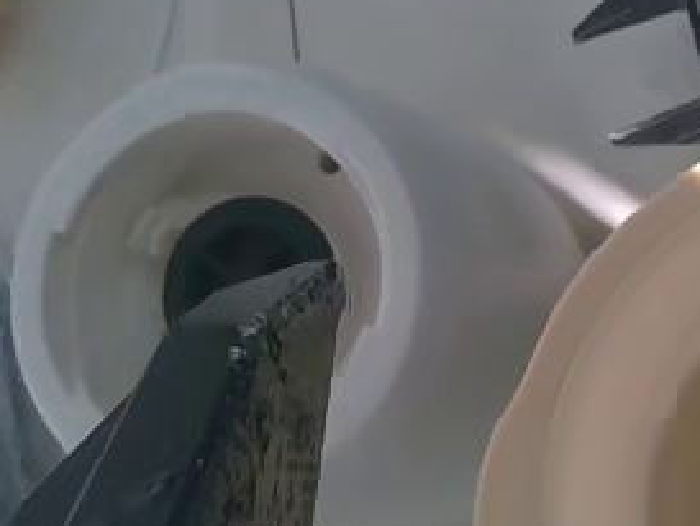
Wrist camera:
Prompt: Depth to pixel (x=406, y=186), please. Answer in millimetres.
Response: ~224 millimetres

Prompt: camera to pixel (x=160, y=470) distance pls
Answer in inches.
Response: ~2.7 inches

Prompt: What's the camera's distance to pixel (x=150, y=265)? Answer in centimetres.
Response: ~26.4 centimetres

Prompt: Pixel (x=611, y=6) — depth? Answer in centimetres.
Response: ~28.5 centimetres

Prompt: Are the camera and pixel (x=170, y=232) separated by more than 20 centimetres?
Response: yep

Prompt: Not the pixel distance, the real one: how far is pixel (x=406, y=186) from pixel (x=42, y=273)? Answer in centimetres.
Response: ~9.1 centimetres

